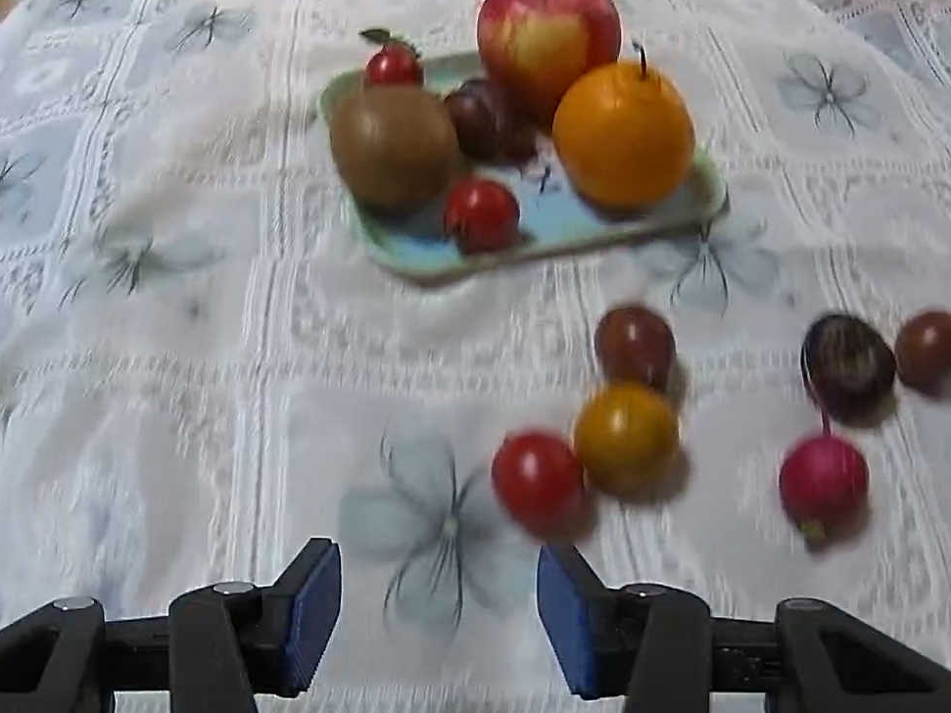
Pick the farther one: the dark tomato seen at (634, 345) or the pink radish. The dark tomato is more distant.
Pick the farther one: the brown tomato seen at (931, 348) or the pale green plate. The pale green plate is more distant.
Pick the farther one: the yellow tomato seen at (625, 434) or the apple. The apple is more distant.
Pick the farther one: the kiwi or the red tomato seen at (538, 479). The kiwi is more distant.
